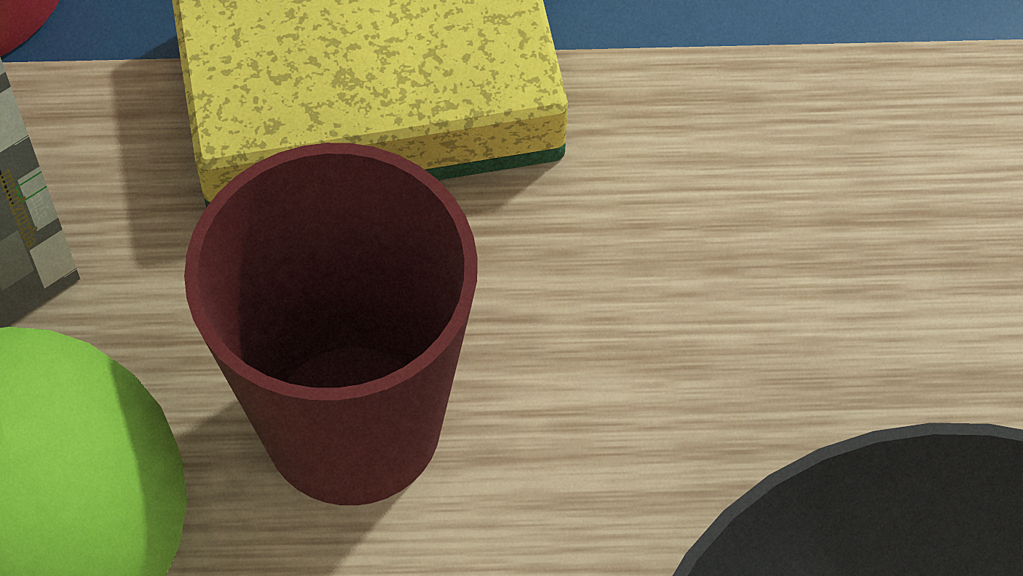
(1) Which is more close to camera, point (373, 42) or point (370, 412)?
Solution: Point (370, 412).
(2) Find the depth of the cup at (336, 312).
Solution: 21.5in.
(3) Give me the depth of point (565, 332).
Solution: 22.3in.
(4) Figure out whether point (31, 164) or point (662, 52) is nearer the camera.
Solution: Point (31, 164).
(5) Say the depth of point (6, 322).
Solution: 22.2in.
